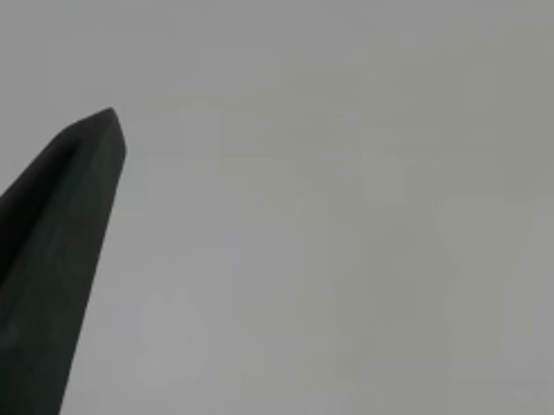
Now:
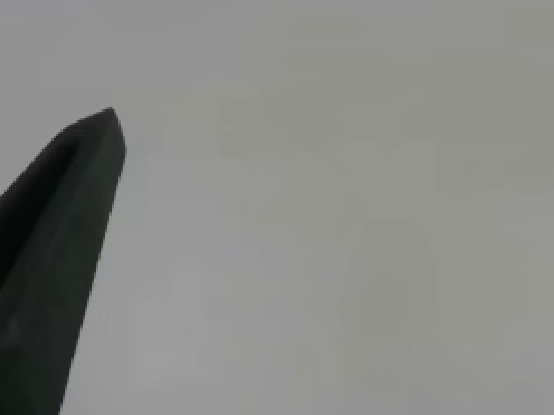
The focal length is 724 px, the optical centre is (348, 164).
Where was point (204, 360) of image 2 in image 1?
[206, 358]
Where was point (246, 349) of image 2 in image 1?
[248, 347]
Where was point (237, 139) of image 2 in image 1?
[239, 139]
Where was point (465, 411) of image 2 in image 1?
[465, 409]
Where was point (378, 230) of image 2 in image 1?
[379, 230]
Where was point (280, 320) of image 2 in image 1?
[281, 318]
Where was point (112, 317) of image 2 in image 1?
[115, 316]
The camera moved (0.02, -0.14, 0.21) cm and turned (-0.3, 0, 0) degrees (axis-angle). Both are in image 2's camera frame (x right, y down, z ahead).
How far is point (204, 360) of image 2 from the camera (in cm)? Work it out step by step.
Match in image 1: (206, 358)
Lens distortion: small
With the camera's turn undone = (206, 358) rotated by (0.3, 0, 0) degrees = (206, 354)
Disparity in y = 354 − 360 = -6 px, too small to triangulate
Estimated depth ≈ 25.4 cm
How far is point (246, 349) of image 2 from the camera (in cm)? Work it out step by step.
Match in image 1: (248, 347)
Lens distortion: small
With the camera's turn undone = (248, 347) rotated by (0.3, 0, 0) degrees = (248, 343)
Disparity in y = 343 − 349 = -6 px, too small to triangulate
Estimated depth ≈ 25.6 cm
